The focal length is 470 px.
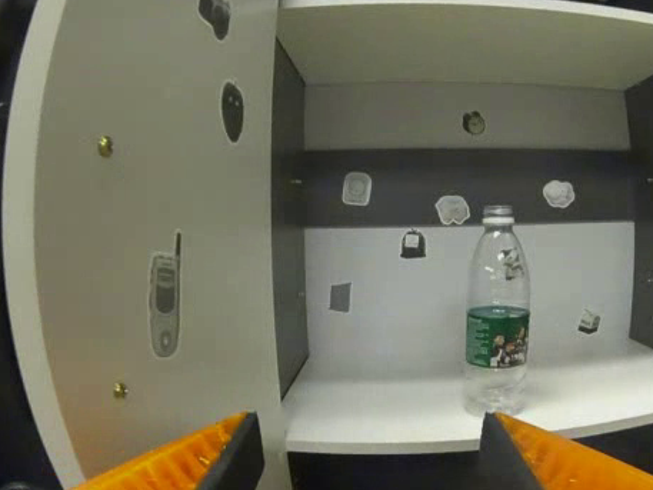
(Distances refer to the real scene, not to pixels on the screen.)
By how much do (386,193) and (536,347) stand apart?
1.092 ft

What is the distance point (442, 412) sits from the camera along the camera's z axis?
0.419 m

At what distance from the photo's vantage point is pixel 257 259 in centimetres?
31.8

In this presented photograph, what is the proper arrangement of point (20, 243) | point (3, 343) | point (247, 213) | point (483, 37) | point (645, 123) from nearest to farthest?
1. point (20, 243)
2. point (247, 213)
3. point (483, 37)
4. point (645, 123)
5. point (3, 343)

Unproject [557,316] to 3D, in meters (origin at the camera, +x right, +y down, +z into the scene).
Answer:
(0.328, 0.121, 0.587)

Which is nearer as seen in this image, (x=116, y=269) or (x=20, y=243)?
(x=20, y=243)

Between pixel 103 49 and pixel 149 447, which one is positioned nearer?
pixel 103 49

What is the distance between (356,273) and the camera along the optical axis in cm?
61.9

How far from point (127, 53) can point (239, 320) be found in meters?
0.186

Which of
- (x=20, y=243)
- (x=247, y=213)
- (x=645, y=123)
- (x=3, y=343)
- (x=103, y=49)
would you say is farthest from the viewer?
(x=3, y=343)

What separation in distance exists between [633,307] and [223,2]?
2.216ft

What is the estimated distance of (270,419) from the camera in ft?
1.068

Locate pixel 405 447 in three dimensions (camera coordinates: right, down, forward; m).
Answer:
(0.063, 0.199, 0.352)

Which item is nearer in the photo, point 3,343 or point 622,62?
point 622,62

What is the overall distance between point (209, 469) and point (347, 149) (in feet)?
1.791

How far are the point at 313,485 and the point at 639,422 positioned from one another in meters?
0.422

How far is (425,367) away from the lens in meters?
0.576

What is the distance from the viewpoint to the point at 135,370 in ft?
0.499

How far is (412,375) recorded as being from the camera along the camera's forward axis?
1.795ft

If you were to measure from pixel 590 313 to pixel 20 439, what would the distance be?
941 mm

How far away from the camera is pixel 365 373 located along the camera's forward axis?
0.561m

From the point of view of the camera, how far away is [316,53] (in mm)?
494

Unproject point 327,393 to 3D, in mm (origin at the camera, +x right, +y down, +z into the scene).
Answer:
(-1, 191, 491)
